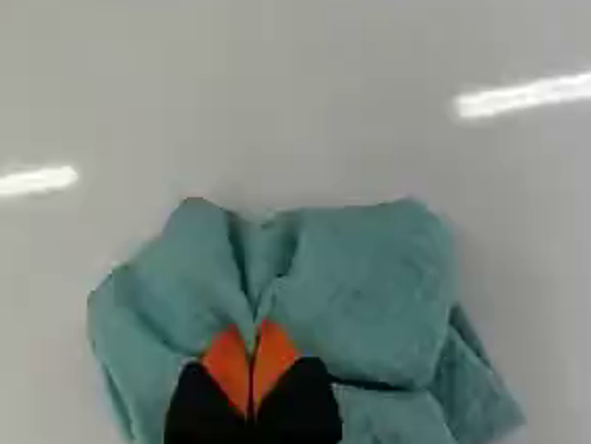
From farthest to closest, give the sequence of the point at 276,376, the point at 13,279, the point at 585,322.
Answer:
the point at 13,279, the point at 585,322, the point at 276,376

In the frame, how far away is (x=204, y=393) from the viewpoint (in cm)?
14.0

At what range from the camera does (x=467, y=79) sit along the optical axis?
28.1cm

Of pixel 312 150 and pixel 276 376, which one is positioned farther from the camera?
pixel 312 150

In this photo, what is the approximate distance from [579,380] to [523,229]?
0.077m

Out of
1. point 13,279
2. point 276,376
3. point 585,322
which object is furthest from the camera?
point 13,279

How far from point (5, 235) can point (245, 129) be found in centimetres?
15.4

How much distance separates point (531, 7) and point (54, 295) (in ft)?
1.001

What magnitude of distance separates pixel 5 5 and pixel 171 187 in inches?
6.64

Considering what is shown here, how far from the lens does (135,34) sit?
299mm

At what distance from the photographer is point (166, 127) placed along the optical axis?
28.5 cm

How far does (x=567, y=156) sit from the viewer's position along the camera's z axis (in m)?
0.269

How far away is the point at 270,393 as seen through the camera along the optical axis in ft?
0.479

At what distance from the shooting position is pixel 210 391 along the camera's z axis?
14.1cm

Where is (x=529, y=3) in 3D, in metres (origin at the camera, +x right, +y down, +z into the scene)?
(0.124, -0.116, 0.288)

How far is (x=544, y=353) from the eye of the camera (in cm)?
24.9

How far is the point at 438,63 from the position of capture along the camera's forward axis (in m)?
0.284

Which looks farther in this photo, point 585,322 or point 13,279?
point 13,279

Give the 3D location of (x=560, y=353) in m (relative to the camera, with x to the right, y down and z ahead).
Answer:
(0.127, 0.064, 0.248)

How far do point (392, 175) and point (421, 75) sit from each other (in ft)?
0.189

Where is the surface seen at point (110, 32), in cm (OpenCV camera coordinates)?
(-11.3, -11.5, 30.0)

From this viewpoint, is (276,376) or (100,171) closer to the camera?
(276,376)

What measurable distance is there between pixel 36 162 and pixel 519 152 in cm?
26.9
